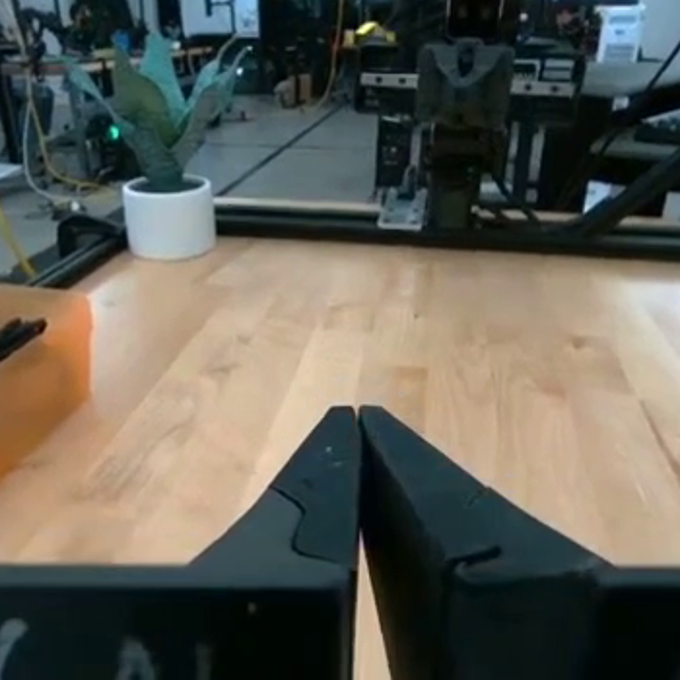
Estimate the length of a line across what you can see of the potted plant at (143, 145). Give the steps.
Real size ≈ 24.2 cm
Endpoints: (128, 241), (161, 35)
Size in the image = √((161 - 128)² + (241 - 35)²) = 209 px
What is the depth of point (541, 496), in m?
0.35
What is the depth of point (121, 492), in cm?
35.4
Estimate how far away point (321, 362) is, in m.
0.48
